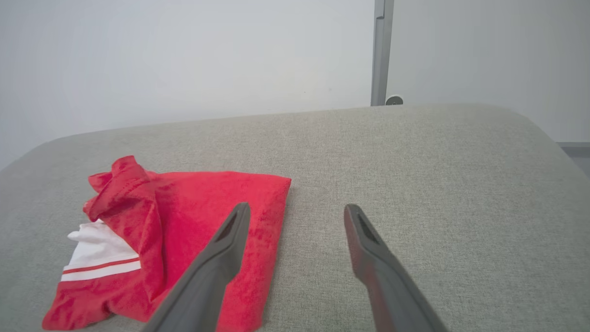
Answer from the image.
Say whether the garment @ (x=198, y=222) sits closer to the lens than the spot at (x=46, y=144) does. Yes
